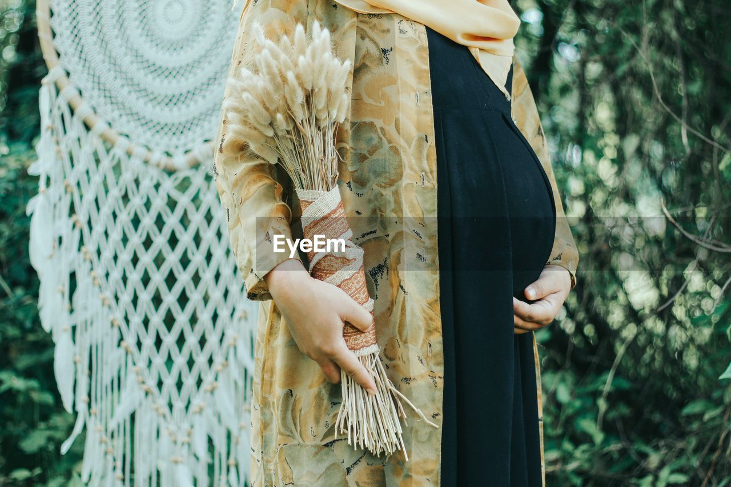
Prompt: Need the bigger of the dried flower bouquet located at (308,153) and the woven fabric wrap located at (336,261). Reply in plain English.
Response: The dried flower bouquet.

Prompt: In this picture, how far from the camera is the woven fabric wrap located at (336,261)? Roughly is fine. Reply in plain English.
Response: I'd say 100 cm.

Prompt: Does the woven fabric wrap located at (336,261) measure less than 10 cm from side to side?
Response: yes

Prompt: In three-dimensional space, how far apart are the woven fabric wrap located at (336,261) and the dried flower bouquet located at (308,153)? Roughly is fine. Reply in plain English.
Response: Approximately 11 cm.

